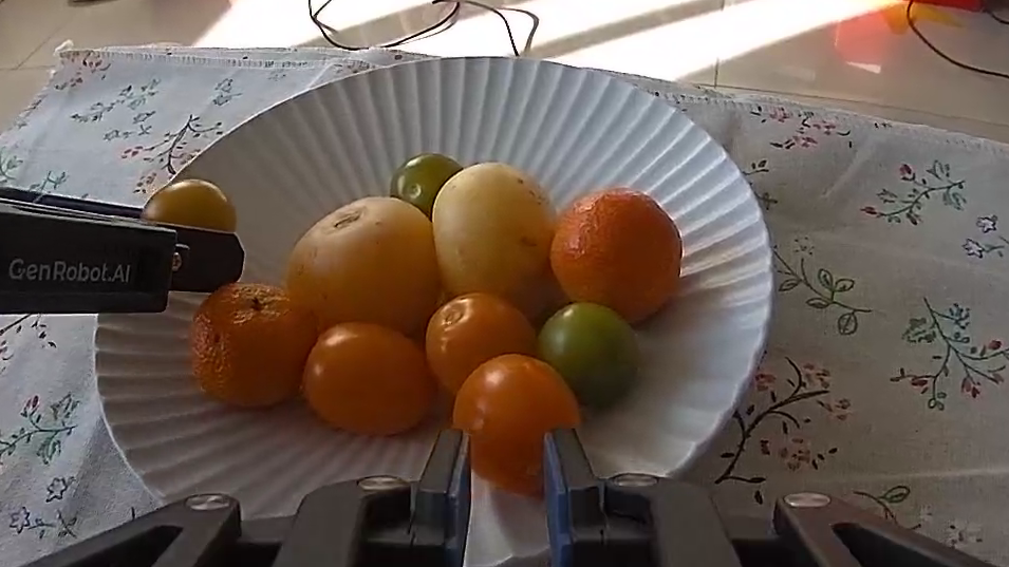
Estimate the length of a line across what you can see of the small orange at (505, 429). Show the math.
Physical span ≈ 3.1 cm
Edge pixels: (481, 477), (542, 361)
Span in pixels = √((542 − 481)² + (477 − 361)²) = 131 px
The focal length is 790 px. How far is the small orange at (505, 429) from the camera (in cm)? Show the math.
Distance = focal length × physical span ÷ span in pixels = 790 × 3.1 ÷ 131 = 18.7 cm
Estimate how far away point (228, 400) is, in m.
0.214
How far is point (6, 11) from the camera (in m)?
1.420
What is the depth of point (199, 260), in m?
0.206
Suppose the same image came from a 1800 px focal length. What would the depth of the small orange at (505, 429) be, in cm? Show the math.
Distance = focal length × physical span ÷ span in pixels = 1800 × 3.1 ÷ 131 = 42.6 cm
